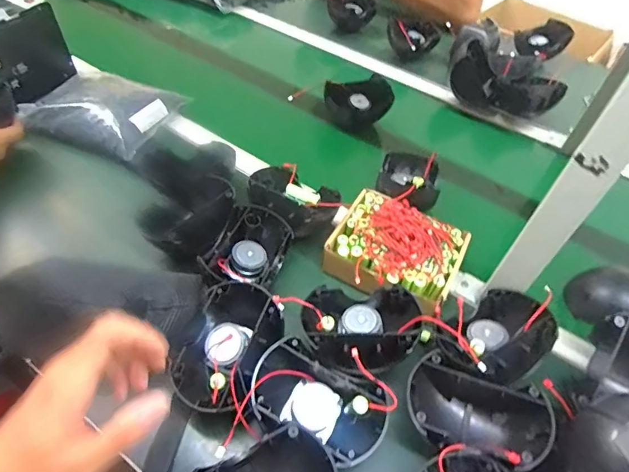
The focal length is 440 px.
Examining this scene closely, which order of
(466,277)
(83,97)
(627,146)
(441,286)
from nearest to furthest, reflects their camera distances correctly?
(627,146) < (441,286) < (466,277) < (83,97)

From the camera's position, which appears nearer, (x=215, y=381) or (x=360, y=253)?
(x=215, y=381)

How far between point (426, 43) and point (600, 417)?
34.01 inches

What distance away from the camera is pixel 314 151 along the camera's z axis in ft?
3.019

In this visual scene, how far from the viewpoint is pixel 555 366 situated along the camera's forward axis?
0.545 meters

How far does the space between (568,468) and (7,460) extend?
0.456 meters

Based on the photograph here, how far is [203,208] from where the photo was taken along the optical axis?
0.583 meters

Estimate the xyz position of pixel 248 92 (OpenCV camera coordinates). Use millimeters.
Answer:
(-195, -425, 1293)

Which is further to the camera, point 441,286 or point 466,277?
point 466,277

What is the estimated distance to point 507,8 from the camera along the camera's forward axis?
215.8 centimetres

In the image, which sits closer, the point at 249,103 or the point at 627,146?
the point at 627,146

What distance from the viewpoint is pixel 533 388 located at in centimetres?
44.1

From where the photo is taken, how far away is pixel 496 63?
957mm

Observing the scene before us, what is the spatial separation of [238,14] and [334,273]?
2.958 ft

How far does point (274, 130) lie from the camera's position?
4.017 ft

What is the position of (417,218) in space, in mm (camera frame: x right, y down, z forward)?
(142, -24, 603)

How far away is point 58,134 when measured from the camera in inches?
29.64

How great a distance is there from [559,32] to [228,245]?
0.972 meters

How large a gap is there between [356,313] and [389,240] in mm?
117

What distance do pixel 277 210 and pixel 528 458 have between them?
1.311 feet

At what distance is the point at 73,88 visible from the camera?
2.608 ft

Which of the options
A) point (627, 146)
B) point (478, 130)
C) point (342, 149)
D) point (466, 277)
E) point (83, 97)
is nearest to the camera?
point (627, 146)

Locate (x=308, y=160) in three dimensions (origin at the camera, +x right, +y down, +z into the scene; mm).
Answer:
(-14, -162, 936)
